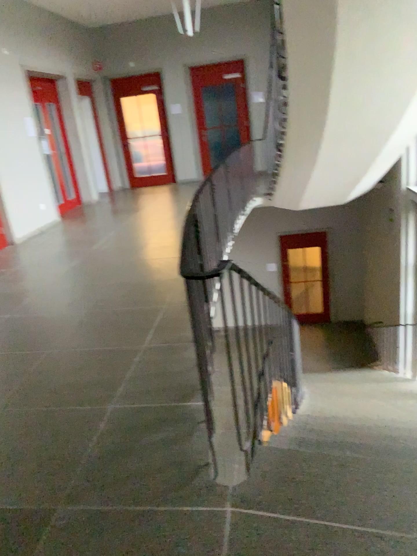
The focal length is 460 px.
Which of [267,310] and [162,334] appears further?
[162,334]

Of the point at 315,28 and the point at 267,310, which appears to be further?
the point at 315,28

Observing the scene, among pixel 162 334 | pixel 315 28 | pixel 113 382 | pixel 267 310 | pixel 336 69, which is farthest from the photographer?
pixel 336 69

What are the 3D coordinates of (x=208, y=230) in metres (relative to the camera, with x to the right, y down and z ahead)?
(0.01, -0.37, 4.12)

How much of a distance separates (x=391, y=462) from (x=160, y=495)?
95cm

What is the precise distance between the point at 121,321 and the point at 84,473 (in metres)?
1.57

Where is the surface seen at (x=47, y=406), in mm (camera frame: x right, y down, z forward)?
(-874, 735, 2529)

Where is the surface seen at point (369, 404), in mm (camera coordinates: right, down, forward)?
(1325, 1082, 3787)

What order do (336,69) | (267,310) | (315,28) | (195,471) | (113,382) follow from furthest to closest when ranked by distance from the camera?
(336,69) → (315,28) → (267,310) → (113,382) → (195,471)

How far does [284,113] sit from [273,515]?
383 centimetres

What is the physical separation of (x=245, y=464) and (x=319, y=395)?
104 inches

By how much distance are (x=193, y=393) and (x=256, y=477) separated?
2.32ft

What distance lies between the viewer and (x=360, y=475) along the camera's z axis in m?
1.82

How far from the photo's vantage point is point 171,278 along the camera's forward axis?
4281 mm

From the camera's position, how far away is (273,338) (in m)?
2.94

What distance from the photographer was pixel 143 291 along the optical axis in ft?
13.3

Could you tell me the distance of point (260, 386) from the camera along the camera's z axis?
2633 millimetres

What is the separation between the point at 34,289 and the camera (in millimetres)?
4438

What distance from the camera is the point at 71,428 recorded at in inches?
91.3

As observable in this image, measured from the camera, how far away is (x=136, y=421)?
7.57 feet

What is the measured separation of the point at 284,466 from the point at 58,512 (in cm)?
91

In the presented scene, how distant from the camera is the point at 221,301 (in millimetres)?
2287

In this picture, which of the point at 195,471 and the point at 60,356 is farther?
the point at 60,356
